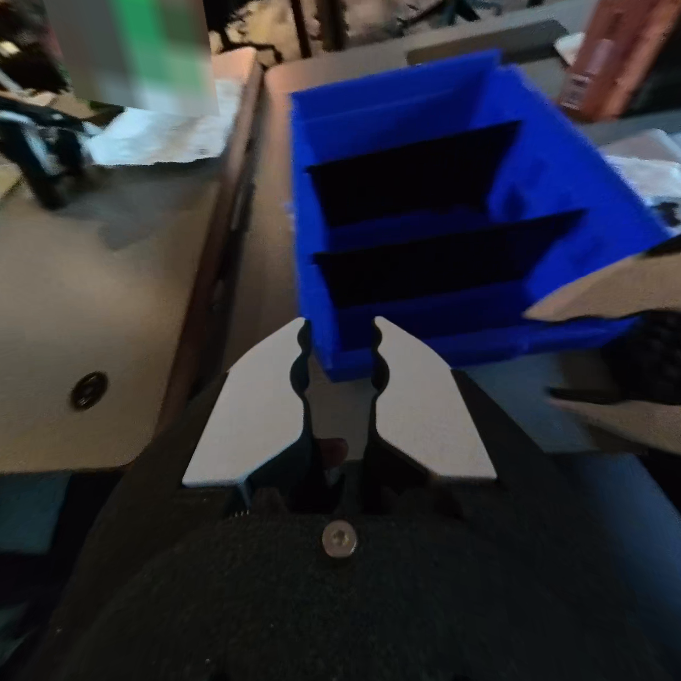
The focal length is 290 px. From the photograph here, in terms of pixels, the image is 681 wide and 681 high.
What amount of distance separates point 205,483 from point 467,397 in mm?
71

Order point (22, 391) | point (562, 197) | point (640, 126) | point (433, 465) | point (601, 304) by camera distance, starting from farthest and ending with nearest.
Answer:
point (640, 126) > point (22, 391) > point (562, 197) > point (601, 304) > point (433, 465)

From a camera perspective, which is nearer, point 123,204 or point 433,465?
point 433,465

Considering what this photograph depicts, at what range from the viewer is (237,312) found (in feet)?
1.032

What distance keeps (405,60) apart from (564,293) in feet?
1.955

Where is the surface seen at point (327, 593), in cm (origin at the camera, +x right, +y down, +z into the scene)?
(-0.2, 3.8, 4.3)

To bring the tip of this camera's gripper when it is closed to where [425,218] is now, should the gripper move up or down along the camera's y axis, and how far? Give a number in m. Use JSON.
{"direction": "up", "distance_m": 0.130}

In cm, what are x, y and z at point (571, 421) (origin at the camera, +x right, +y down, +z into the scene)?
(17.3, 6.1, 21.4)

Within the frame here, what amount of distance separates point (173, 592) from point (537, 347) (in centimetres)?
22.1

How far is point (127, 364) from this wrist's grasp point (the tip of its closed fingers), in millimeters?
223

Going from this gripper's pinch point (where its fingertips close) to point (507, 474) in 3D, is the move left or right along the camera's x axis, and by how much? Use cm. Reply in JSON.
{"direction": "right", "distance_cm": 3.7}

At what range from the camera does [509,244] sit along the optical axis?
223 millimetres

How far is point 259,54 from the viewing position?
222.7cm

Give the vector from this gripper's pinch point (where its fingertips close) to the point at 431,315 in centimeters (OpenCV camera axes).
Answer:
(8.4, -1.4, 12.2)

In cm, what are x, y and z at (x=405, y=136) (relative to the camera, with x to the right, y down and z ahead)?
(7.6, -23.7, 33.2)

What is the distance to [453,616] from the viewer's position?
1.62 inches

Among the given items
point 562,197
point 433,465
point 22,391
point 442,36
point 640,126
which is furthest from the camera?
point 442,36

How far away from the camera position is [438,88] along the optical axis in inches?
11.72

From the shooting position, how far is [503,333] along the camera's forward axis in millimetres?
188

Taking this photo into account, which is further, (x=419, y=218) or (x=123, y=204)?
(x=123, y=204)

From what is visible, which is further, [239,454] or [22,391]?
[22,391]

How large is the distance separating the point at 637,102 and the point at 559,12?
33.1 cm

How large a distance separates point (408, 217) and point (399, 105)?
11.4 cm

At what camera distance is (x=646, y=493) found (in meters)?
0.258

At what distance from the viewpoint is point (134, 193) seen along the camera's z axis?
38.4 centimetres

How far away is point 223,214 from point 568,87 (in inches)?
17.93

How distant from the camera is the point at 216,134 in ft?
1.289
